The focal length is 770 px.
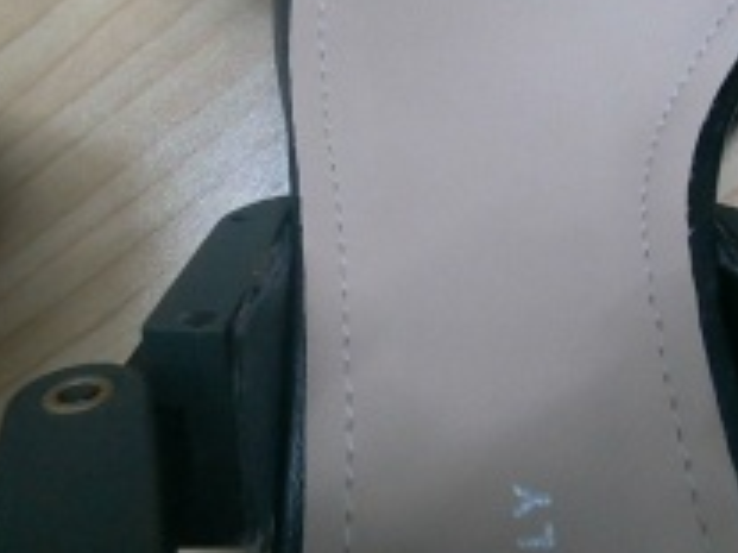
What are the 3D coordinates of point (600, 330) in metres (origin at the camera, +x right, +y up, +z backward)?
(0.025, -0.006, -0.080)

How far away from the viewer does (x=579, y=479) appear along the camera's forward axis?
0.075 meters

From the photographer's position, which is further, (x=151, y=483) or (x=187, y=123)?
(x=187, y=123)

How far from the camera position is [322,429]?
0.266ft

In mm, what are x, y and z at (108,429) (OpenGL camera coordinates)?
(-22, -13, -69)

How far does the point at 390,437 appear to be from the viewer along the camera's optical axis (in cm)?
8.0

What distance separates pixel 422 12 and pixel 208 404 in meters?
0.052

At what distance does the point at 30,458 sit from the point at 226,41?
8.0 cm

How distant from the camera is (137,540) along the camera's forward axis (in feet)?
0.188

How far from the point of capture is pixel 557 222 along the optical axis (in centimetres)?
8.5

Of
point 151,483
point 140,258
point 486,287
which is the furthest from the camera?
point 140,258

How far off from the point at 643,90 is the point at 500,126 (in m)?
0.017

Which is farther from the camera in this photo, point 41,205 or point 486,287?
point 41,205

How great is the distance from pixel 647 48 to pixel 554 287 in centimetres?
3.2

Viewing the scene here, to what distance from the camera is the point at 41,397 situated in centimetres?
7.3

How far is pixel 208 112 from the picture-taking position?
12.4cm

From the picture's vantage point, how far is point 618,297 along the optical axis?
3.19 inches

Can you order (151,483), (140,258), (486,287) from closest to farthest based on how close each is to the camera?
(151,483) → (486,287) → (140,258)

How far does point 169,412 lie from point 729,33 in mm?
76

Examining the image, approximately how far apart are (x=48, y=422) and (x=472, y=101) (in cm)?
5.6

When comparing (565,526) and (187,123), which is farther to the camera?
(187,123)

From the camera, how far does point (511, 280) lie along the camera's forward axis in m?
0.083

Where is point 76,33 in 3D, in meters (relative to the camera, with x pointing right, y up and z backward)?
(-0.046, 0.039, -0.127)
